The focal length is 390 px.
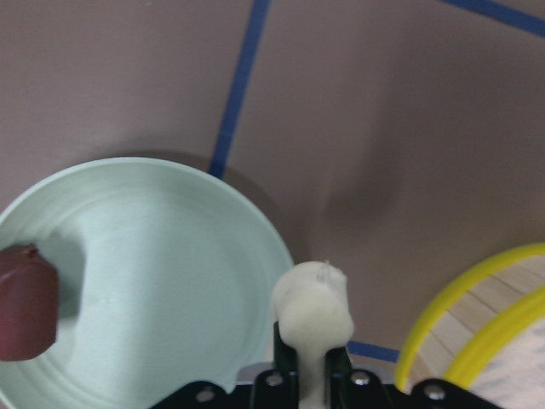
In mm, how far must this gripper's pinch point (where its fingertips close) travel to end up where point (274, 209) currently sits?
113

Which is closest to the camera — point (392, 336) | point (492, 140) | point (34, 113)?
point (34, 113)

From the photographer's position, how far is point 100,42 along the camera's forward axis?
233mm

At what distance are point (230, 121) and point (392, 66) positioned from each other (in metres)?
0.11

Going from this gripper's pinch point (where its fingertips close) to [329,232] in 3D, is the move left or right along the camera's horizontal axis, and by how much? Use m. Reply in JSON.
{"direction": "right", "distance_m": 0.024}

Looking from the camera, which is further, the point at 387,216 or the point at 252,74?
the point at 387,216

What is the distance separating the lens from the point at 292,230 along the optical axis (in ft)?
0.86

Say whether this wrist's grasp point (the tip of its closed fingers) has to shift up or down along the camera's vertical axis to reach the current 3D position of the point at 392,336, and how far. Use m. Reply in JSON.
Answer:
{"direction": "down", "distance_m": 0.037}

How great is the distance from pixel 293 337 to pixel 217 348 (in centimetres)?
15.0

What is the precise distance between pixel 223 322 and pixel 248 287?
3.1cm

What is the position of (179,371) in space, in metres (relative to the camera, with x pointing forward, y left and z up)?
(0.274, 0.067, -0.117)

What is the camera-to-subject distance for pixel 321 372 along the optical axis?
138 millimetres

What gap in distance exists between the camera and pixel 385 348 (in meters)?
0.28

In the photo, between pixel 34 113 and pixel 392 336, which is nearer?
pixel 34 113

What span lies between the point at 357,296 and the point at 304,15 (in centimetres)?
18.7

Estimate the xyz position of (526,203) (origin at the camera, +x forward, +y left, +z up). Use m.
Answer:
(0.270, -0.172, 0.000)

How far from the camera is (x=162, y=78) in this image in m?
0.24

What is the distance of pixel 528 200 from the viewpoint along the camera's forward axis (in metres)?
0.27

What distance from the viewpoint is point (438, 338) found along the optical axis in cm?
25.7

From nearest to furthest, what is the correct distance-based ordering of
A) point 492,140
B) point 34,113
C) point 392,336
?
point 34,113
point 492,140
point 392,336

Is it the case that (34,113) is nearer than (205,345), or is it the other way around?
(34,113)

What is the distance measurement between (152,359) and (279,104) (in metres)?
0.19

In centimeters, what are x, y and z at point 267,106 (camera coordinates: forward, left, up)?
(24.6, 0.5, 6.1)

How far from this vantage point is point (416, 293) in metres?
0.28

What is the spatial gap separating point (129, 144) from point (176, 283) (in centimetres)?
9.5

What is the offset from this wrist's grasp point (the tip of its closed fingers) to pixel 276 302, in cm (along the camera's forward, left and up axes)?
(0.2, 1.2, 1.8)

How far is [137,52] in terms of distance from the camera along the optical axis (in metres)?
0.23
